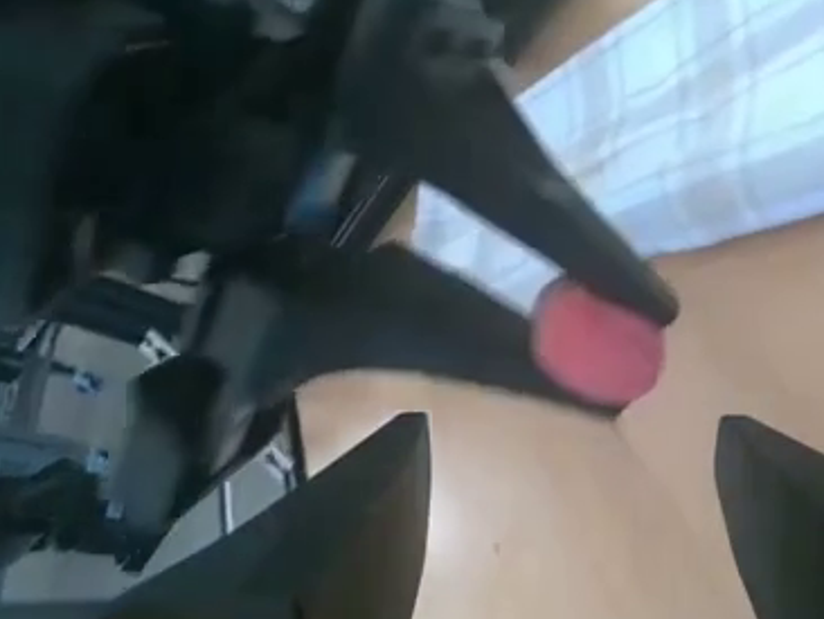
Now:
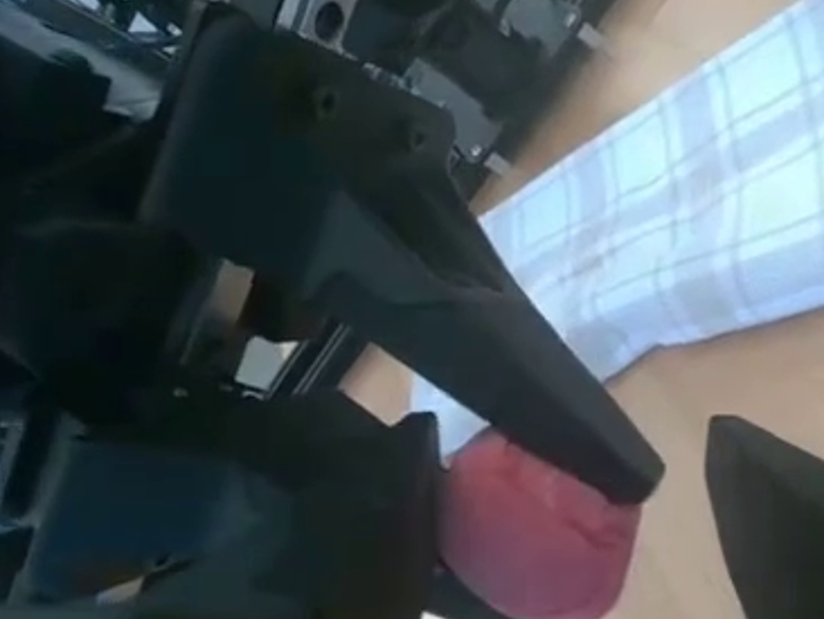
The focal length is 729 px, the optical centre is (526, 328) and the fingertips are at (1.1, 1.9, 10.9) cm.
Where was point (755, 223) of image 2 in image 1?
[767, 122]
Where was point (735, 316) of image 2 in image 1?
[742, 220]
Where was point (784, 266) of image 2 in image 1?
[797, 167]
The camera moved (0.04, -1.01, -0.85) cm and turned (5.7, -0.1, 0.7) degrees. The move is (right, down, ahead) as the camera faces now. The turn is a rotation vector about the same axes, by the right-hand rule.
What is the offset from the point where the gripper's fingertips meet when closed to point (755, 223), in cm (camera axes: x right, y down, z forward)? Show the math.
In image 1: (767, 122)
Lens distortion: small
Corrected for the turn = (767, 122) rotated by (-5.7, 0.1, -0.7) degrees = (761, 195)
Shift in y = 195 - 223 = -28 px
Pixels from centre = 195 - 328 = -133 px
Depth = (focal length × move down - pixels from centre × move ahead) / shift = (729 × (-1.01) - (-133) × (-0.85)) / (-28) = (-736.29 - 113.05) / (-28) = -849.34 / (-28) = 30.3 cm
Right of the camera = (x - centre x) × depth / focal length = (755 - 526) × 30.3 / 729 = 9.5 cm
Down from the camera = (y - centre y) × depth / focal length = (223 - 328) × 30.3 / 729 = -4.4 cm
From the fingertips = (right, down, depth) - fingertips = (9.5, -4.4, 30.3) - (1.1, 1.9, 10.9) = (8.4, -6.3, 19.4) cm
Between the fingers? no
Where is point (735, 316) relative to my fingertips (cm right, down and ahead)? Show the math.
In image 1: (742, 220)
Lens distortion: small
Corrected for the turn = (742, 220) rotated by (-5.7, 0.1, -0.7) degrees = (740, 291)
Shift in y = 291 - 316 = -25 px
Pixels from centre = 291 - 328 = -37 px
Depth = (focal length × move down - pixels from centre × move ahead) / shift = (729 × (-1.01) - (-37) × (-0.85)) / (-25) = (-736.29 - 31.45) / (-25) = -767.74 / (-25) = 30.7 cm
Right of the camera = (x - centre x) × depth / focal length = (735 - 526) × 30.7 / 729 = 8.8 cm
Down from the camera = (y - centre y) × depth / focal length = (316 - 328) × 30.7 / 729 = -0.5 cm
From the fingertips = (right, down, depth) - fingertips = (8.8, -0.5, 30.7) - (1.1, 1.9, 10.9) = (7.7, -2.4, 19.8) cm
Between the fingers? no
